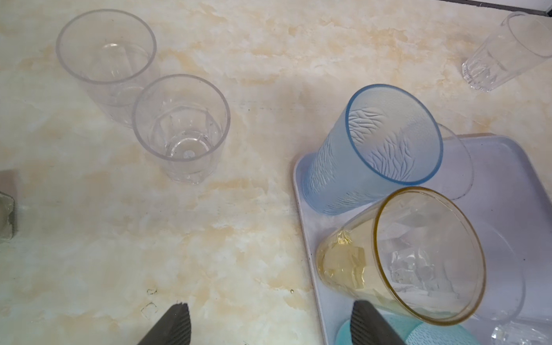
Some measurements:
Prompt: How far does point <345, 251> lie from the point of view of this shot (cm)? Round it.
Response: 21

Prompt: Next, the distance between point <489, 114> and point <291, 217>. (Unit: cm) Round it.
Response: 39

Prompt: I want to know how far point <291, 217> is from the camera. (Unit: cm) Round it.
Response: 31

